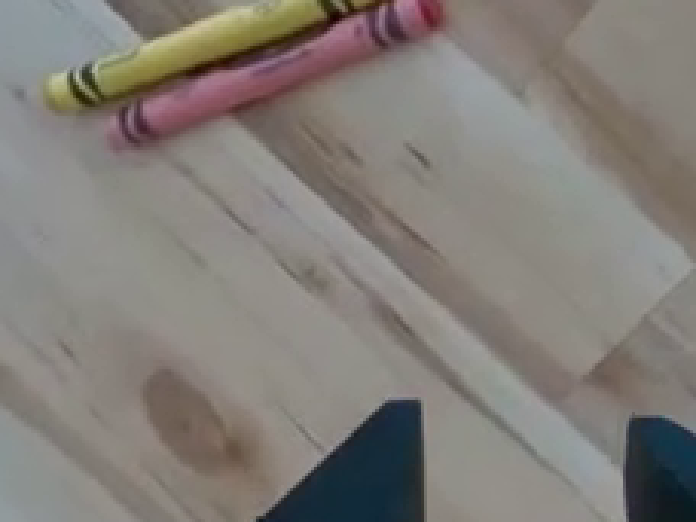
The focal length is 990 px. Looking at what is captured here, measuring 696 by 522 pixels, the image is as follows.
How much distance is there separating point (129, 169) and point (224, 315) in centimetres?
4.0

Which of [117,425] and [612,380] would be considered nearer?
[612,380]

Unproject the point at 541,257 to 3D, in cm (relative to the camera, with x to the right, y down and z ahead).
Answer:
(4.1, -0.1, 20.6)

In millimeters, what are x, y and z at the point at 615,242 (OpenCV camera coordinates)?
(55, -4, 200)

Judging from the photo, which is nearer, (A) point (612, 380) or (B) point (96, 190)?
(A) point (612, 380)

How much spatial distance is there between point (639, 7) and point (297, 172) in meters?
0.080

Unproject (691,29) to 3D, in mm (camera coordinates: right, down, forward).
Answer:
(67, -45, 187)

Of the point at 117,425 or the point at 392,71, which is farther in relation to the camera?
the point at 117,425

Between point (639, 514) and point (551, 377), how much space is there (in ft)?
0.375

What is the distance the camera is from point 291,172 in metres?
0.221

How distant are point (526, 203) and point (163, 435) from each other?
106 millimetres

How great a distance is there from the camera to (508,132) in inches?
7.98

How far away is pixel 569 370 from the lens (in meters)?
0.209

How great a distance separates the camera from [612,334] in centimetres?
20.4

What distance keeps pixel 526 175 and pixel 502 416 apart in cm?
5.4

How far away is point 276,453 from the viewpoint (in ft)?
0.776

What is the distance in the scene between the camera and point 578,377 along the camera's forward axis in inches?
8.20

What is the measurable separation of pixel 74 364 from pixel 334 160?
0.086 metres

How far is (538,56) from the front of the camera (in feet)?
0.648

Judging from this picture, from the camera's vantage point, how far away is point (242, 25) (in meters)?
0.210

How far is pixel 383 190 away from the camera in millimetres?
214
